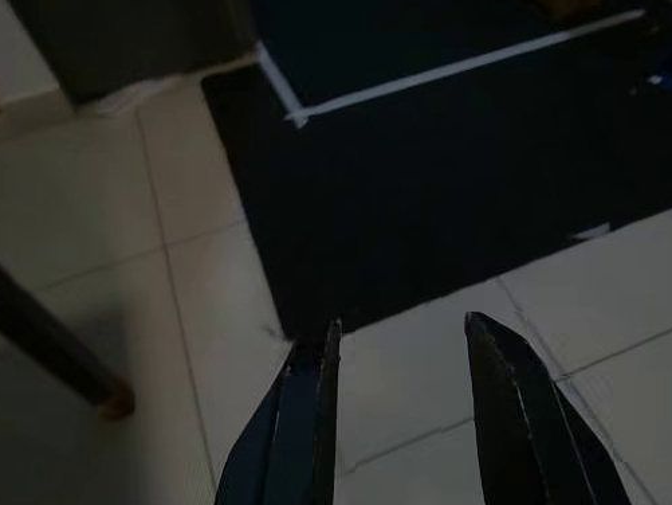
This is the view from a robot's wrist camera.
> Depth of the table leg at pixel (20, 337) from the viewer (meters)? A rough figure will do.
I'd estimate 0.69m.
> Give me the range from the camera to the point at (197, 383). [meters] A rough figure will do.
It's roughly 0.90m from the lens.
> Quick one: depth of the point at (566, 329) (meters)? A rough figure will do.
Looks like 0.87m.
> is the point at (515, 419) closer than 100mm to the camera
Yep.
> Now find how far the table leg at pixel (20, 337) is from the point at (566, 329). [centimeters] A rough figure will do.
Approximately 78cm.
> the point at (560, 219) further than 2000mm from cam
Nope.
